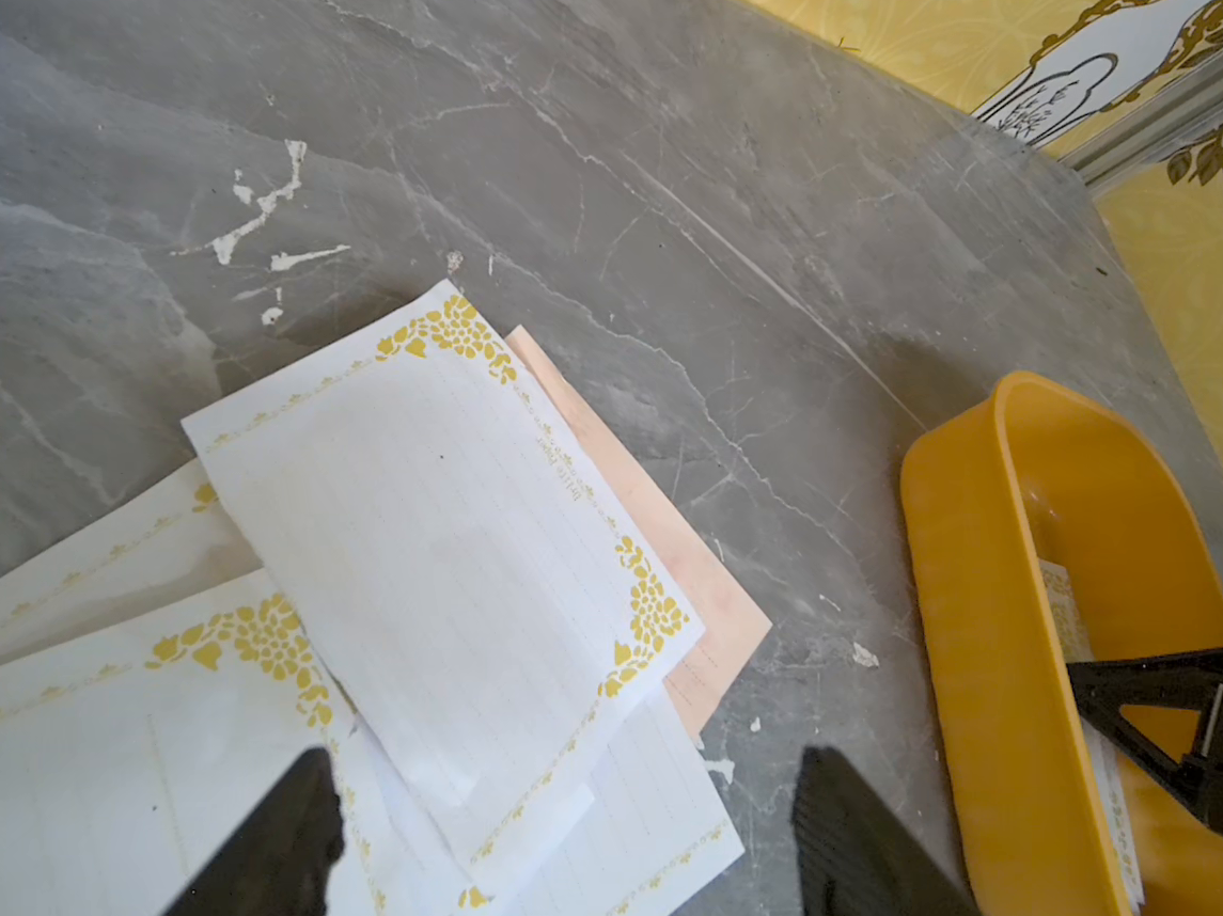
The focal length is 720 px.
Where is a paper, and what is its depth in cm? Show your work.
Pixel: (500, 618)
Endpoints: (321, 351), (594, 763)
Size in the image = √((594 - 321)² + (763 - 351)²) = 494 px
Actual size ≈ 14.2 cm
Distance from the camera = focal length × actual size / size in the image = 720 × 14.2 / 494 = 20.7 cm
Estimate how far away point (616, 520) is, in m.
0.245
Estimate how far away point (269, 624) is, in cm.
19.1
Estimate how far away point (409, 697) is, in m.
0.197
